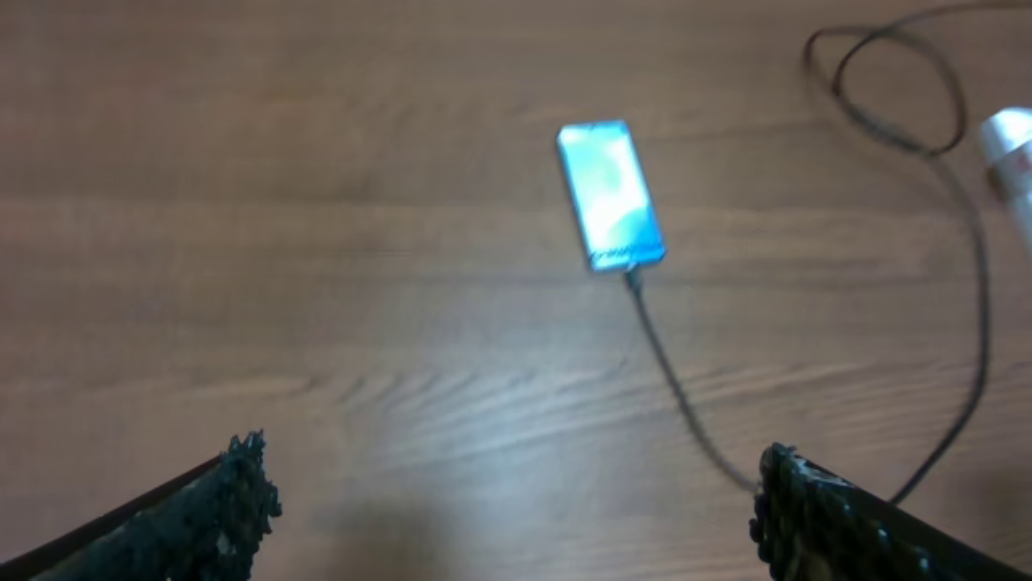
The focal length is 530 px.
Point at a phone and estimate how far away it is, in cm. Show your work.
Pixel: (597, 146)
Edges: (575, 203), (645, 185)
Size in the image = √((645 - 575)² + (203 - 185)²) = 72 px
True size ≈ 7.6 cm
Depth = focal length × true size / size in the image = 530 × 7.6 / 72 = 55.9 cm
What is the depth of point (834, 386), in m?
0.48
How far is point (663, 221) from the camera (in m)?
0.52
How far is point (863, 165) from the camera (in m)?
0.58
